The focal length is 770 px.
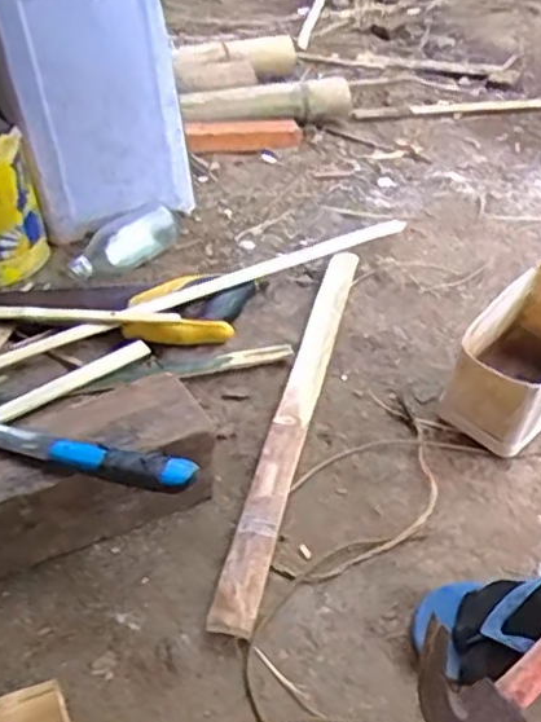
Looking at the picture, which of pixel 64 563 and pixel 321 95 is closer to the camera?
pixel 64 563

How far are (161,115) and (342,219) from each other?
0.299m

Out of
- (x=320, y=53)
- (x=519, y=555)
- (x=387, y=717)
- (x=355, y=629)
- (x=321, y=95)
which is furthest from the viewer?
(x=320, y=53)

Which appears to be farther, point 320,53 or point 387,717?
point 320,53

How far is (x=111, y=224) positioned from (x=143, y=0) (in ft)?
0.921

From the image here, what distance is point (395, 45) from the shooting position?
78.74 inches

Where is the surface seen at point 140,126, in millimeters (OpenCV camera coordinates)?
(-177, -318, 1177)

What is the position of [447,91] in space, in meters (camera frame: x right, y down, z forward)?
(0.390, -0.571, 1.774)

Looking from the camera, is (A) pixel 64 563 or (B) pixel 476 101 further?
(B) pixel 476 101

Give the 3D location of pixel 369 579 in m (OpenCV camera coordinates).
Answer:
(0.097, 0.215, 0.728)

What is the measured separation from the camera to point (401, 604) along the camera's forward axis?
0.706 m

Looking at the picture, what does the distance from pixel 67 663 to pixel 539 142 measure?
1329 millimetres

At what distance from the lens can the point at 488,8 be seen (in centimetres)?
222.7

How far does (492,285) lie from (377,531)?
0.483 metres

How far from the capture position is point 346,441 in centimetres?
87.1

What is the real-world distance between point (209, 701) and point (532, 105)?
151.3 centimetres

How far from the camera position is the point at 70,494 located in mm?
702

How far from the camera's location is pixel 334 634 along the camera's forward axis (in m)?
0.682

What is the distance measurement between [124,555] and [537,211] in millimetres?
917

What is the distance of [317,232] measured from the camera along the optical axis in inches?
48.26

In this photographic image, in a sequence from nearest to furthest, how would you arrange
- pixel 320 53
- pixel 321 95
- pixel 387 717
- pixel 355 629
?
pixel 387 717 < pixel 355 629 < pixel 321 95 < pixel 320 53

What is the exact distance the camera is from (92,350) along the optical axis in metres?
0.958

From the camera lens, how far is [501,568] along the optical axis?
0.746m
